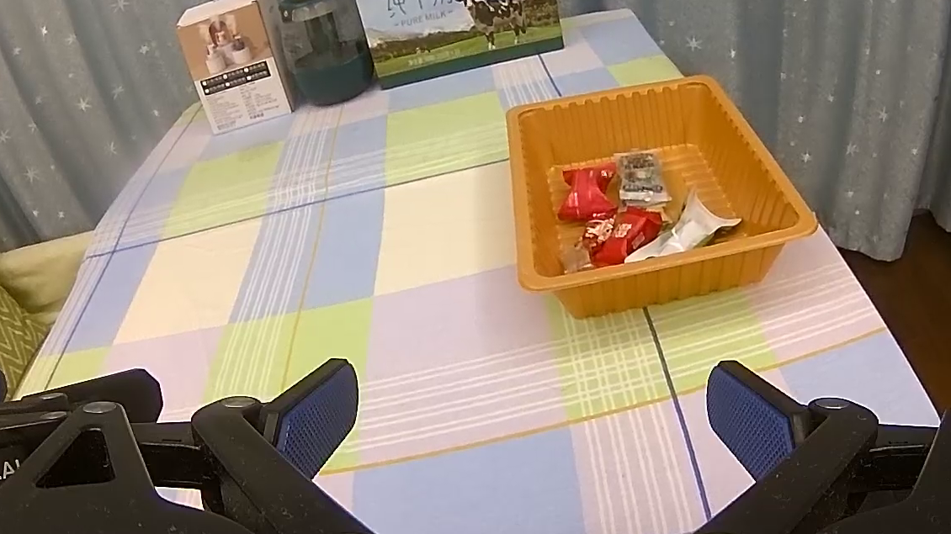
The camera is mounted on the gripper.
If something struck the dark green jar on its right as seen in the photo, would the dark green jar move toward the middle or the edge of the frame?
the edge
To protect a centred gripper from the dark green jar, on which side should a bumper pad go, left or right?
left
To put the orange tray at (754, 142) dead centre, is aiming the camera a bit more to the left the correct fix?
no
